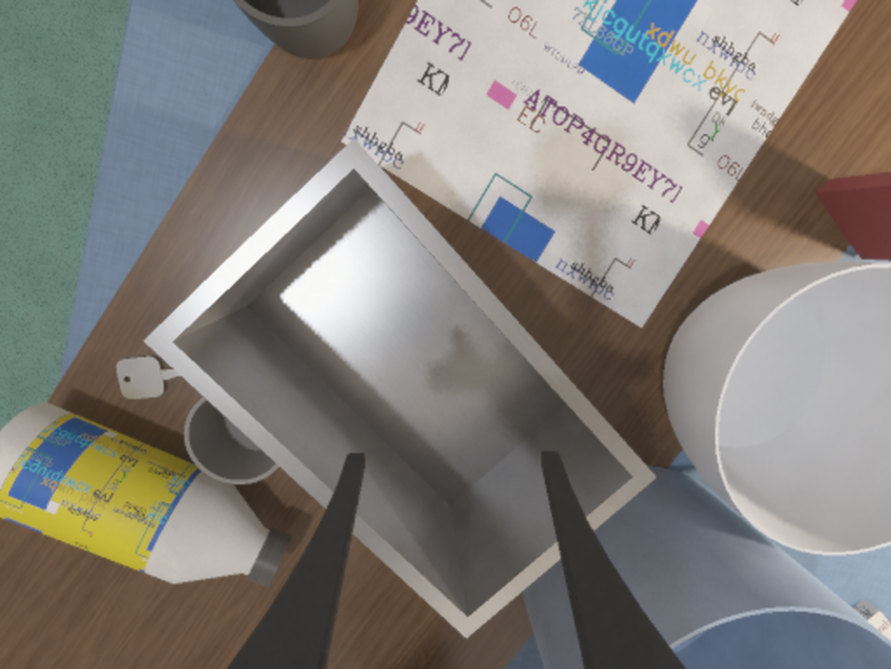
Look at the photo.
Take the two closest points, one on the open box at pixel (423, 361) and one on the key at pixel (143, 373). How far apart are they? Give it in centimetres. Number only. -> 3.2
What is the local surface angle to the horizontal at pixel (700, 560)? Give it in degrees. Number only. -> 89
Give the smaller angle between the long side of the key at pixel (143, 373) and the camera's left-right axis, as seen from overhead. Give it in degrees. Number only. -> 6
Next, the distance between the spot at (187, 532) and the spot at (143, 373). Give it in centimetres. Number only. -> 9.6
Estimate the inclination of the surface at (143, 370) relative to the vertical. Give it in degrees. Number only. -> 90
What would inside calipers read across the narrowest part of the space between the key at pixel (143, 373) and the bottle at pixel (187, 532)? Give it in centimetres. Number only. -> 1.9
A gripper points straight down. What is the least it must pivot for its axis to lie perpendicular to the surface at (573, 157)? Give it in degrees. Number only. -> 0
